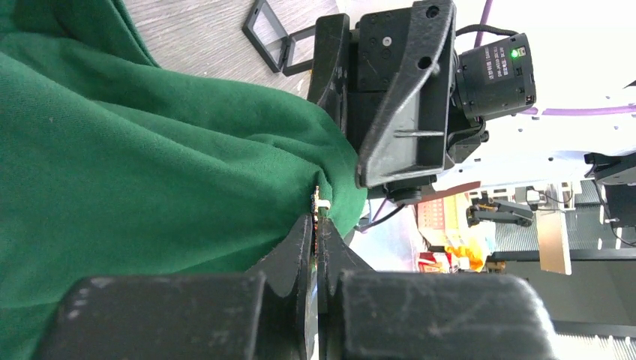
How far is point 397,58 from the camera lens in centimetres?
20.7

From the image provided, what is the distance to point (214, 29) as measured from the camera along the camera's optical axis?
335 mm

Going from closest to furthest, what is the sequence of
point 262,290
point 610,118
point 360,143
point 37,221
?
point 262,290 → point 37,221 → point 360,143 → point 610,118

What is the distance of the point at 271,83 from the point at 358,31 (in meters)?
0.212

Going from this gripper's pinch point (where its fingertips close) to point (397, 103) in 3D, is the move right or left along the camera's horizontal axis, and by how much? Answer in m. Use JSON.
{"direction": "right", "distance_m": 0.044}

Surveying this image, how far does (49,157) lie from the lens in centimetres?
11.7

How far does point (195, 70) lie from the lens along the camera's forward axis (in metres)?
0.306

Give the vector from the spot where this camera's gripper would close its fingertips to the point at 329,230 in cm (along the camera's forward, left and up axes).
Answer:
(-3.3, -0.7, 0.0)

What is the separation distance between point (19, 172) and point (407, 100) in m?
0.168

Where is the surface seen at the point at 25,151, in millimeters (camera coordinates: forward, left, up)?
(114, 104, 10)

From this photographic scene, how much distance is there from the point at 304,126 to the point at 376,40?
0.293 feet

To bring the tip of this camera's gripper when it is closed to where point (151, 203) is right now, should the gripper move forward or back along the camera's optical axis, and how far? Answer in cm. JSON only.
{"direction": "back", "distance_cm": 1.8}

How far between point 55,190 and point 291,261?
0.100 metres

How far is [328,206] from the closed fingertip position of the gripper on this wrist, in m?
0.011

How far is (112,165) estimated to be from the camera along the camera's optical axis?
0.402 ft

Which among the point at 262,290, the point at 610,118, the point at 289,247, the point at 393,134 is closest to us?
the point at 262,290

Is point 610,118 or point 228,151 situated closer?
point 228,151

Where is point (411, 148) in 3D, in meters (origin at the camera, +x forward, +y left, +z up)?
(0.185, -0.053, 0.019)

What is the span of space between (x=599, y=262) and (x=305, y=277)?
5515 millimetres

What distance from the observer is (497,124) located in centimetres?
33.8

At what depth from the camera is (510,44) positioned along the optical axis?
238mm

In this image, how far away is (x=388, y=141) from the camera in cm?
16.1

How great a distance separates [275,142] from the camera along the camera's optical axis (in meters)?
0.158

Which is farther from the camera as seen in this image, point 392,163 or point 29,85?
point 392,163

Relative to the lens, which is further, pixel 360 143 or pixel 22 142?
pixel 360 143

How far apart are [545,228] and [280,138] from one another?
1126mm

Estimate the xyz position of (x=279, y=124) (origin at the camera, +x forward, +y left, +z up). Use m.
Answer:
(0.168, 0.020, 0.029)
